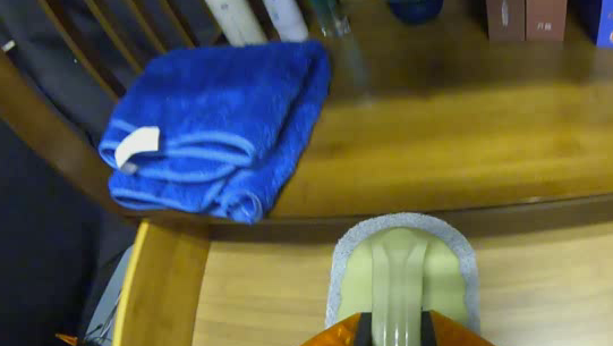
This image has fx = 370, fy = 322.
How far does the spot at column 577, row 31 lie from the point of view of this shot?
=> approximately 27.0 centimetres
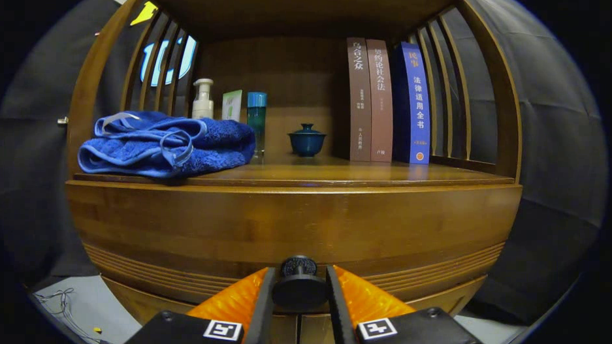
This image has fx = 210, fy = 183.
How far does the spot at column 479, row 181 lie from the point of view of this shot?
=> approximately 16.9 centimetres
